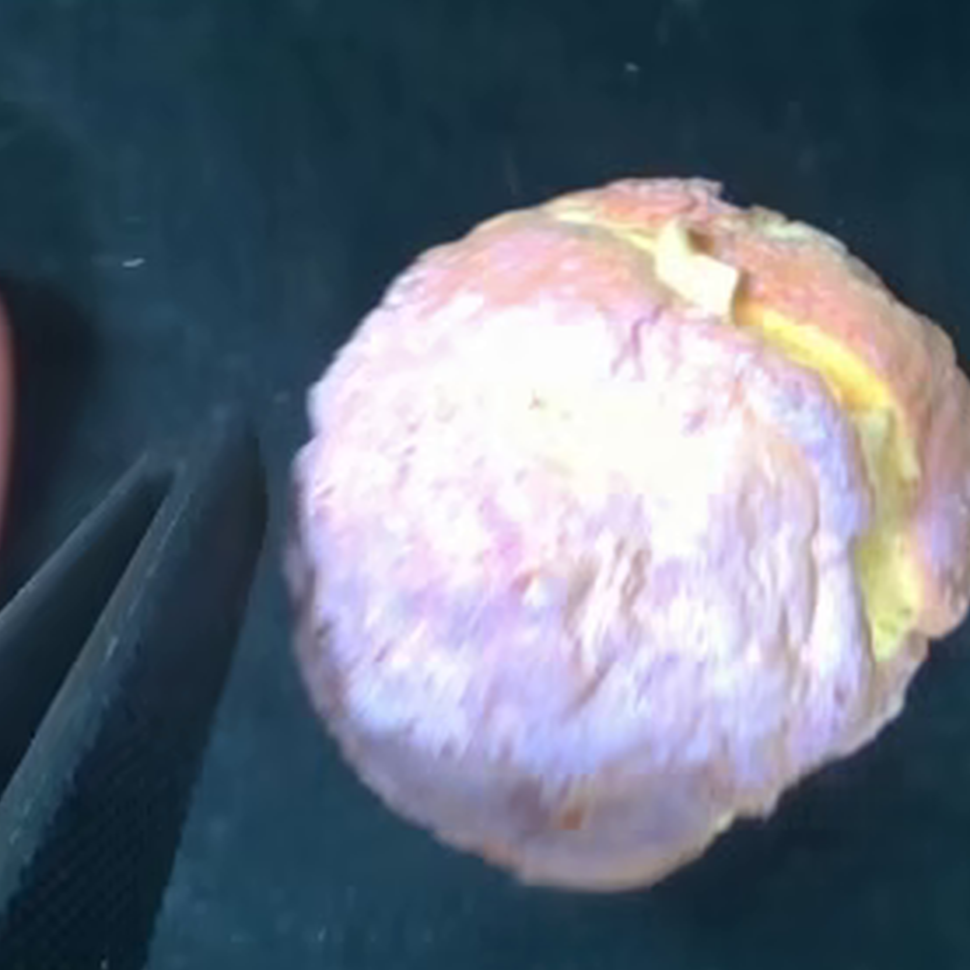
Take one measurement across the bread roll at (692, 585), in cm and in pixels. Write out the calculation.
Real size ≈ 6.2 cm
Edges: (363, 325), (877, 731)
Size in pixels = √((877 − 363)² + (731 − 325)²) = 655 px
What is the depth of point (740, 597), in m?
0.097
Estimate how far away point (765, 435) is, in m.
0.096
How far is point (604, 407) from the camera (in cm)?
9.4
